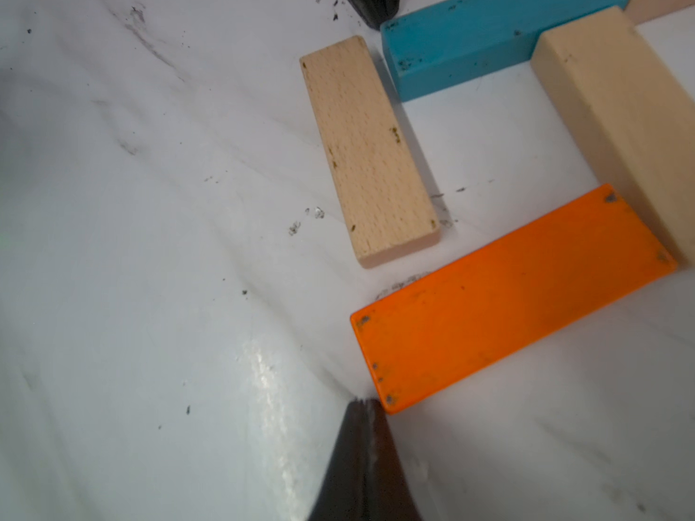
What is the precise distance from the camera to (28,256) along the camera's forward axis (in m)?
0.149

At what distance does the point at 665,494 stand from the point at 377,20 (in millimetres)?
174

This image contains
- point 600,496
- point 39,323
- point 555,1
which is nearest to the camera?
point 600,496

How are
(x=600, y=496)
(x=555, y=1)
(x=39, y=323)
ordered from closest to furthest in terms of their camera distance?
(x=600, y=496) → (x=555, y=1) → (x=39, y=323)

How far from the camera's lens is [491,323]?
0.288ft

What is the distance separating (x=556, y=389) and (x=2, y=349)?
0.207m

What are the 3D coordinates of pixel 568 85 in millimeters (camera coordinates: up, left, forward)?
(58, -79, 106)

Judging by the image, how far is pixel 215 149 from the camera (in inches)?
5.66

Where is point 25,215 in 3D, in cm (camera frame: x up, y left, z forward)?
(2.0, 15.3, 15.6)

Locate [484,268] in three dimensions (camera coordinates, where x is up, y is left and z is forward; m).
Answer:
(-0.002, -0.041, 0.092)

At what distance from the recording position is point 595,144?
0.102m

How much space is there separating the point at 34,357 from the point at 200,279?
0.239 feet

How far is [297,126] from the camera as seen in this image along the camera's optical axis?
138 millimetres

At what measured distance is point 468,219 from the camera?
0.111 meters

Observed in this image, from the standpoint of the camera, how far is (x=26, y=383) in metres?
0.130

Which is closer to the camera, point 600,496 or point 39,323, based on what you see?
point 600,496

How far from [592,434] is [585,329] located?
2.7cm

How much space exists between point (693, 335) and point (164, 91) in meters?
0.231

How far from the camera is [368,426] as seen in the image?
0.318ft

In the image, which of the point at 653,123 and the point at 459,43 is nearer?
the point at 653,123

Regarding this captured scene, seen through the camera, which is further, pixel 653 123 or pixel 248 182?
pixel 248 182

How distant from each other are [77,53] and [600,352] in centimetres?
28.8

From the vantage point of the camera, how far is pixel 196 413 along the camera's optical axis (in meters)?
0.113
